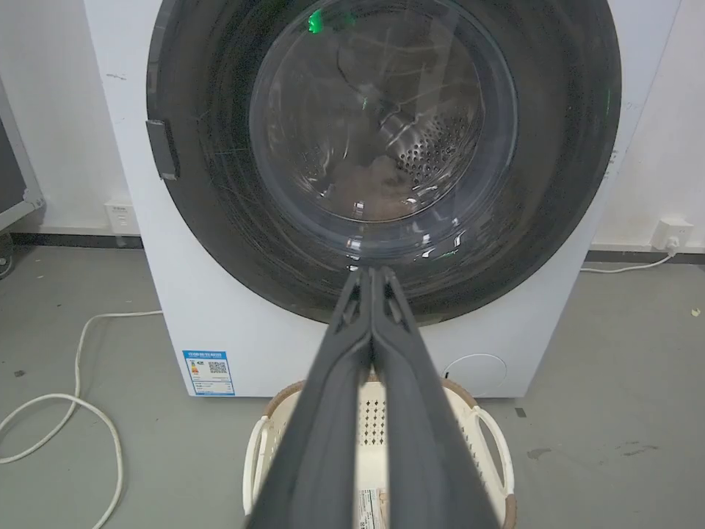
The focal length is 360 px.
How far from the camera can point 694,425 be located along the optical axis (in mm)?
626

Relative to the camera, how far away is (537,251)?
0.421m

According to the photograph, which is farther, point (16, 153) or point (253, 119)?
point (16, 153)

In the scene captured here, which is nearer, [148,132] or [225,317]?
[148,132]

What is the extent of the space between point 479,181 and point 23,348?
0.980 meters

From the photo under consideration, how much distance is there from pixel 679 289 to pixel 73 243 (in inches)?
73.62

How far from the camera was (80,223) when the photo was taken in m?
1.114

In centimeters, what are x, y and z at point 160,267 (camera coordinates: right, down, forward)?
(-26.1, 0.5, 50.4)

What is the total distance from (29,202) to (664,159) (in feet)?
5.957

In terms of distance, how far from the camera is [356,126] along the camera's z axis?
1.426 feet

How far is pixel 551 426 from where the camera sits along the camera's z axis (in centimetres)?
63.8

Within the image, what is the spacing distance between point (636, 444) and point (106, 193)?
55.54 inches

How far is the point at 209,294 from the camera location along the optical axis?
53.0 centimetres

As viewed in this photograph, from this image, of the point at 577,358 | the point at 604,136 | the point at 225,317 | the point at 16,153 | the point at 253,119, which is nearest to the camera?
the point at 604,136

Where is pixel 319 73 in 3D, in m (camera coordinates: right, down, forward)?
(-0.037, -0.214, 0.397)

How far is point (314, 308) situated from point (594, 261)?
3.450ft

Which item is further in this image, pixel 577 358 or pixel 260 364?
pixel 577 358

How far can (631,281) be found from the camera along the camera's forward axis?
3.381ft

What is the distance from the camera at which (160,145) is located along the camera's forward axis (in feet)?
1.251

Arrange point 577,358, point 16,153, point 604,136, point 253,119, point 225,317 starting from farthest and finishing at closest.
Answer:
1. point 16,153
2. point 577,358
3. point 225,317
4. point 253,119
5. point 604,136

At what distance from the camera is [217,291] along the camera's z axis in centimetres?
52.5

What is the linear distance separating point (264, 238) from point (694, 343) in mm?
1050

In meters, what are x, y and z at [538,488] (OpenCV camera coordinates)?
(0.295, 0.358, 0.546)
